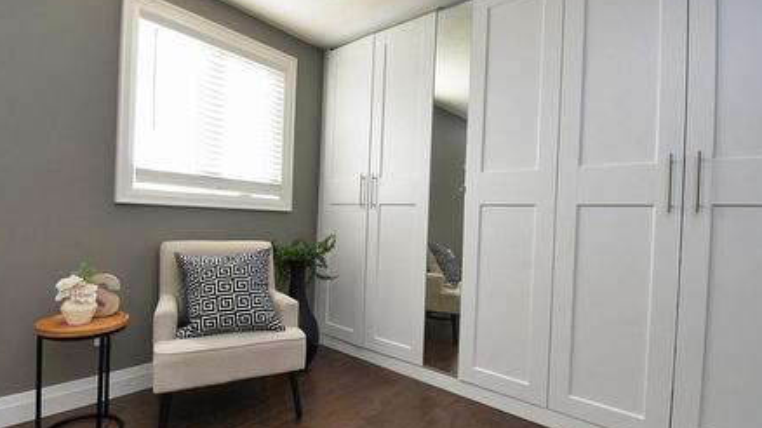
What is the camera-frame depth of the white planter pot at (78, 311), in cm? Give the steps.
Edges: (59, 310), (96, 310)
Actual span across the view ≈ 15.7 cm
Apparent span = 96 − 59 = 37 px
Focal length ≈ 380 px
Distance = focal length × actual span / apparent span = 380 × 15.7 / 37 = 161.2 cm
